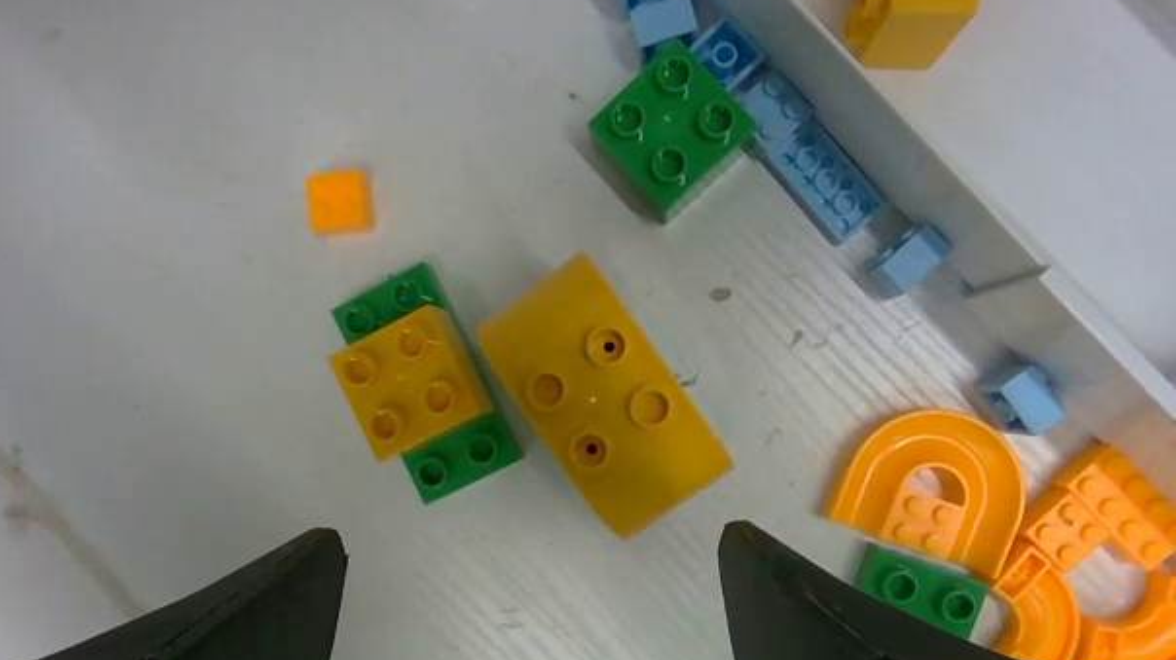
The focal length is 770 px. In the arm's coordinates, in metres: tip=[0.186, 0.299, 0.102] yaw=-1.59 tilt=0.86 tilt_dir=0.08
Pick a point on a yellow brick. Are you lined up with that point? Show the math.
Yellow brick: at (577, 363)
Going straight down, the gripper lands at: (569, 500)
Error right in the picture ~ 0.007 m
Error up in the picture ~ 0.036 m
Picture right, in the arm's axes = (cos(yaw), sin(yaw)) = (cos(-1.59), sin(-1.59)) = (-0.019, -1.000)
Picture up, in the arm's axes = (-sin(yaw), cos(yaw)) = (1.000, -0.019)
Move = error right * picture right + error up * picture up = 0.007 * (-0.019, -1.000) + 0.036 * (1.000, -0.019) = (0.036, -0.008) m
New position = tip + move = (0.186, 0.299) + (0.036, -0.008) = (0.222, 0.291) m
Distance to move = sqrt(0.036**2 + (-0.008)**2) = 0.037 m
Lined up (within 0.02 m)? 0.037 >= 0.02, so no
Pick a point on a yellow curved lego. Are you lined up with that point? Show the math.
Yellow curved lego: at (970, 524)
Going straight down, the gripper lands at: (569, 500)
Error right in the picture ~ 0.109 m
Error up in the picture ~ -0.006 m
Picture right, in the arm's axes = (cos(yaw), sin(yaw)) = (cos(-1.59), sin(-1.59)) = (-0.019, -1.000)
Picture up, in the arm's axes = (-sin(yaw), cos(yaw)) = (1.000, -0.019)
Move = error right * picture right + error up * picture up = 0.109 * (-0.019, -1.000) + (-0.006) * (1.000, -0.019) = (-0.008, -0.109) m
New position = tip + move = (0.186, 0.299) + (-0.008, -0.109) = (0.178, 0.190) m
Distance to move = sqrt((-0.008)**2 + (-0.109)**2) = 0.109 m
Lined up (within 0.02 m)? 0.109 >= 0.02, so no
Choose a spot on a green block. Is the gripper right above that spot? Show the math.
Green block: at (672, 129)
Going straight down, the gripper lands at: (569, 500)
Error right in the picture ~ 0.029 m
Error up in the picture ~ 0.098 m
Picture right, in the arm's axes = (cos(yaw), sin(yaw)) = (cos(-1.59), sin(-1.59)) = (-0.019, -1.000)
Picture up, in the arm's axes = (-sin(yaw), cos(yaw)) = (1.000, -0.019)
Move = error right * picture right + error up * picture up = 0.029 * (-0.019, -1.000) + 0.098 * (1.000, -0.019) = (0.097, -0.031) m
New position = tip + move = (0.186, 0.299) + (0.097, -0.031) = (0.283, 0.268) m
Distance to move = sqrt(0.097**2 + (-0.031)**2) = 0.102 m
Lined up (within 0.02 m)? 0.102 >= 0.02, so no
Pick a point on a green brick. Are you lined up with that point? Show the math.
Green brick: at (481, 446)
Going straight down, the gripper lands at: (569, 500)
Error right in the picture ~ -0.024 m
Error up in the picture ~ 0.017 m
Picture right, in the arm's axes = (cos(yaw), sin(yaw)) = (cos(-1.59), sin(-1.59)) = (-0.019, -1.000)
Picture up, in the arm's axes = (-sin(yaw), cos(yaw)) = (1.000, -0.019)
Move = error right * picture right + error up * picture up = -0.024 * (-0.019, -1.000) + 0.017 * (1.000, -0.019) = (0.017, 0.024) m
New position = tip + move = (0.186, 0.299) + (0.017, 0.024) = (0.203, 0.323) m
Distance to move = sqrt(0.017**2 + 0.024**2) = 0.029 m
Lined up (within 0.02 m)? 0.029 >= 0.02, so no
